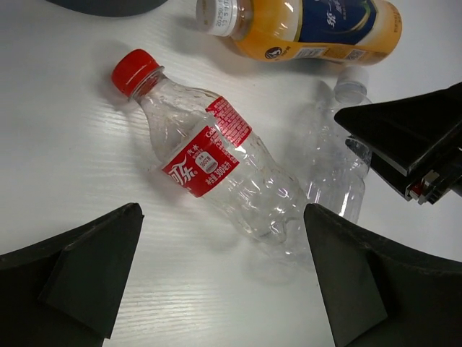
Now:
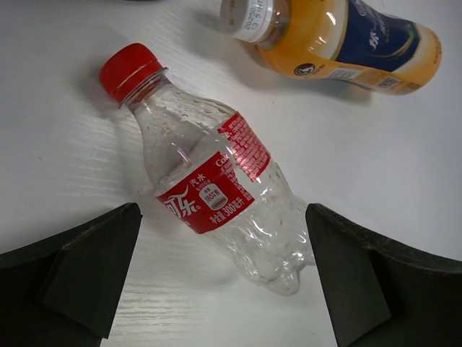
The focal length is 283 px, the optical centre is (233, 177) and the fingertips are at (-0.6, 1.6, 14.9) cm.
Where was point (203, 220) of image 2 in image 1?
[201, 183]
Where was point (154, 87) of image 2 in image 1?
[154, 82]
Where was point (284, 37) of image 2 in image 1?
[251, 28]
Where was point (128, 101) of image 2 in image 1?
[135, 95]
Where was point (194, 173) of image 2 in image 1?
[190, 144]
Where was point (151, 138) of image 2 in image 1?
[155, 122]
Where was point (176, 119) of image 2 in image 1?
[172, 105]
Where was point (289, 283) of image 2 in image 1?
[278, 233]
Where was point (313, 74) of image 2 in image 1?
[282, 55]
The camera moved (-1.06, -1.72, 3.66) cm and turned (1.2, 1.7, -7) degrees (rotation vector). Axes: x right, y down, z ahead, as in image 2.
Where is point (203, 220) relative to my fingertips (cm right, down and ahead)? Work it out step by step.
Match in image 1: (201, 183)
Lens distortion: small
With the camera's turn undone = (201, 183) rotated by (-1.2, -1.7, 7) degrees = (192, 184)
Shift in y = 184 - 220 = -36 px
Pixels from centre = 184 - 177 = 7 px
Depth = (focal length * move down - pixels from centre * move ahead) / shift = (283 * (-1.72) - 7 * 3.66) / (-36) = (-486.76 - 25.62) / (-36) = -512.38 / (-36) = 14.2 cm
Right of the camera = (x - centre x) * depth / focal length = (203 - 233) * 14.2 / 283 = -1.5 cm
Down from the camera = (y - centre y) * depth / focal length = (220 - 177) * 14.2 / 283 = 2.2 cm
From the fingertips = (right, down, depth) - fingertips = (-1.5, 2.2, 14.2) - (-0.6, 1.6, 14.9) = (-0.9, 0.6, -0.7) cm
Between the fingers? yes
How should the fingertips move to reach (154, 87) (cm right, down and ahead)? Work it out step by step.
Match in image 1: (154, 82)
Lens distortion: small
With the camera's turn undone = (154, 82) rotated by (-1.2, -1.7, 7) degrees = (157, 78)
Shift in y = 78 - 87 = -9 px, too small to triangulate
Estimated depth ~ 13.7 cm
Right of the camera = (x - centre x) * depth / focal length = (154 - 233) * 13.7 / 283 = -3.8 cm
Down from the camera = (y - centre y) * depth / focal length = (87 - 177) * 13.7 / 283 = -4.4 cm
From the fingertips = (right, down, depth) - fingertips = (-3.8, -4.4, 13.7) - (-0.6, 1.6, 14.9) = (-3.2, -6.0, -1.2) cm
Between the fingers? no
